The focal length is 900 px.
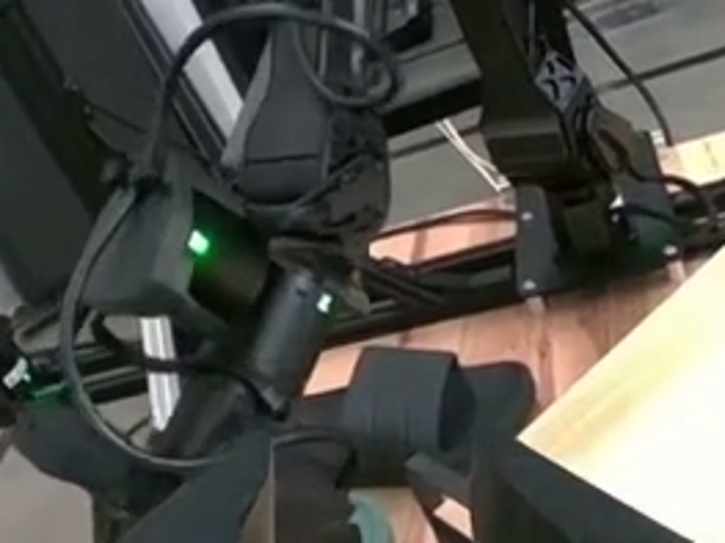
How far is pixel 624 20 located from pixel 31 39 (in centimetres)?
308.5

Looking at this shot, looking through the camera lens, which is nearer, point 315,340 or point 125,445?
point 125,445

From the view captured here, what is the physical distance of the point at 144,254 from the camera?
375 millimetres

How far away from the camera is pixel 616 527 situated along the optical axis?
3.15 inches

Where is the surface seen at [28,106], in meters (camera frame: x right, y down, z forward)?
(-0.262, -0.129, 0.690)

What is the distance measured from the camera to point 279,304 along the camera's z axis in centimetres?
40.4

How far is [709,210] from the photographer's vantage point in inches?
27.74

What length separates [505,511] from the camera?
0.09m

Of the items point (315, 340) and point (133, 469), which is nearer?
point (133, 469)

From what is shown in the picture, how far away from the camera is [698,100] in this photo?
2.73 meters

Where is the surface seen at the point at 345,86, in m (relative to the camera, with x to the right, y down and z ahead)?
(-0.009, -0.089, 0.438)

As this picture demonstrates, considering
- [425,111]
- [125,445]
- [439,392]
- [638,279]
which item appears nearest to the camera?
[125,445]

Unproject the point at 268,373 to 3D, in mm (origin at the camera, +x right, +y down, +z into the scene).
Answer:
(-43, 46, 400)

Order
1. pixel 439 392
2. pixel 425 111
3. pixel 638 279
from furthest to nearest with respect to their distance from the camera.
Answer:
pixel 425 111 → pixel 638 279 → pixel 439 392

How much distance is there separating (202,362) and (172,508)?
0.33m

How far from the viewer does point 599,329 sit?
681 mm

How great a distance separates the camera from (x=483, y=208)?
89.0 centimetres

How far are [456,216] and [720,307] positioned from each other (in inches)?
19.22

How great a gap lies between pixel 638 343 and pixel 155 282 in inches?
8.63

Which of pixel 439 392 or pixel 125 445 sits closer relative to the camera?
pixel 125 445

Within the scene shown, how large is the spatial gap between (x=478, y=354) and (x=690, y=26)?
278.9 centimetres

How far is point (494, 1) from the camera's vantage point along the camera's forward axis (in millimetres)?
597

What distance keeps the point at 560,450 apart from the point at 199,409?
157 millimetres
